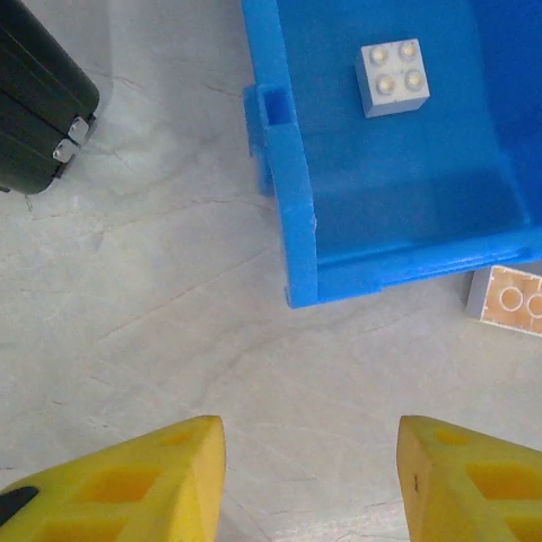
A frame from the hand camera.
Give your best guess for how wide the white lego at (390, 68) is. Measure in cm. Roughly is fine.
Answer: about 3 centimeters
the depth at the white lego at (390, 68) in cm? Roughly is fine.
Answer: about 23 centimeters
